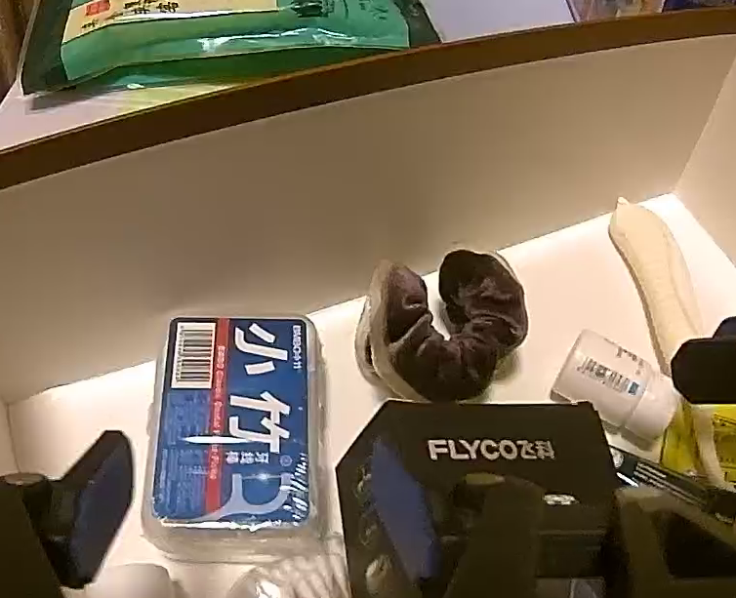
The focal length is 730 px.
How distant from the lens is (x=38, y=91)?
1.135ft

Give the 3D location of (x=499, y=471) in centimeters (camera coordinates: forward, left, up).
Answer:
(20.2, -3.8, -4.9)

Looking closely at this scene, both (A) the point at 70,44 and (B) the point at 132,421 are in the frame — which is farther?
(A) the point at 70,44

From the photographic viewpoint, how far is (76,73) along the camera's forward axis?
34.7 centimetres

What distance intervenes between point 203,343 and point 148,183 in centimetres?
6.5

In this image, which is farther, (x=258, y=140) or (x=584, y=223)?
(x=584, y=223)

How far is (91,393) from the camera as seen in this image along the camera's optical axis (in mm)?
261

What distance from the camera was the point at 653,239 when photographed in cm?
32.3

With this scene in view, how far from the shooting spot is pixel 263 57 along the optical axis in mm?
373

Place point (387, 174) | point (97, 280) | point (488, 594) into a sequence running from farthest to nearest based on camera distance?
point (387, 174) → point (97, 280) → point (488, 594)

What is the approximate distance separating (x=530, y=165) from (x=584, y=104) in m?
0.033

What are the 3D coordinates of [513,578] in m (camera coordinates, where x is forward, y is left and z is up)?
(0.078, -0.017, -0.031)

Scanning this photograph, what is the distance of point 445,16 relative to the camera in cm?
44.8

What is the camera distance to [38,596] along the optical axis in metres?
0.068

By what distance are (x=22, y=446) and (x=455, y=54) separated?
0.206 metres

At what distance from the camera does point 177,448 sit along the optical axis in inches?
8.74

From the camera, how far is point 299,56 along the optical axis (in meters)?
0.372

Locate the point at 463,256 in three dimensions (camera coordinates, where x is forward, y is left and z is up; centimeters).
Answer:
(27.0, -3.6, 1.6)

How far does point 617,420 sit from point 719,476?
4.9 cm

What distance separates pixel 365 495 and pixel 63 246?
11.7cm

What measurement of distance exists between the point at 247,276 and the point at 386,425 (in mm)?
84

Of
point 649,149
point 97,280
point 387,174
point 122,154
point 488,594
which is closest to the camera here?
point 488,594

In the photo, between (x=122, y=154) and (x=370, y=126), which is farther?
(x=370, y=126)
